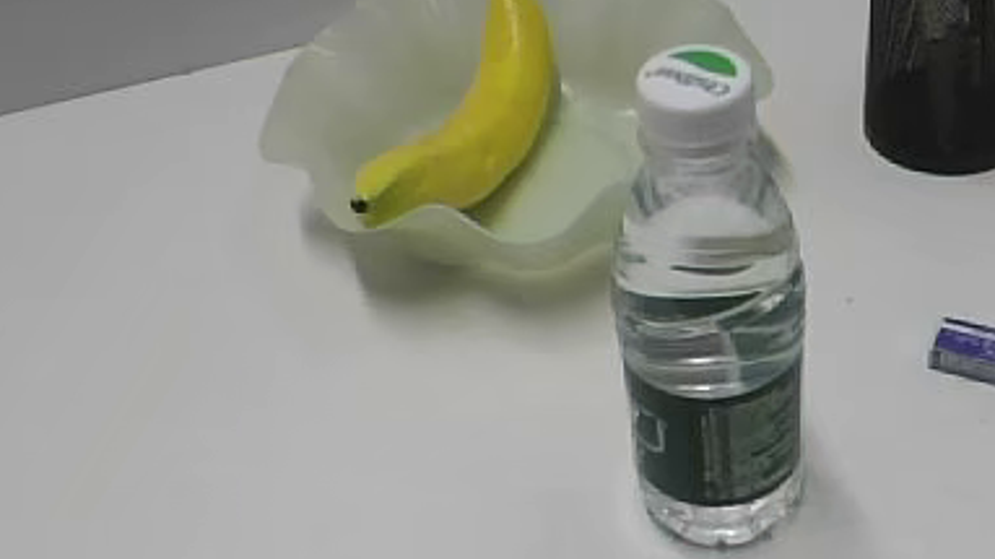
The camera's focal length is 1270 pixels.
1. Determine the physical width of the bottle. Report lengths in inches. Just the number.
2.3
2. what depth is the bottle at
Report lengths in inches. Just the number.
14.4
